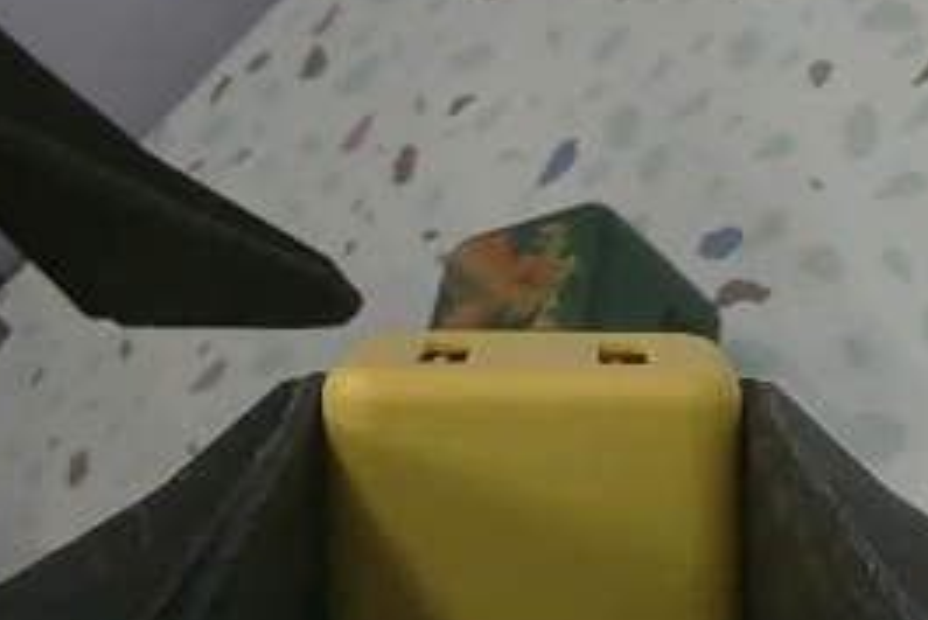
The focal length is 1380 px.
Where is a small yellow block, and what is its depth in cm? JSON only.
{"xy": [537, 593], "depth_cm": 12.7}
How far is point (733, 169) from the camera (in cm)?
44.7
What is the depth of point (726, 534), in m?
0.127
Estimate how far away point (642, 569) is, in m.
0.126
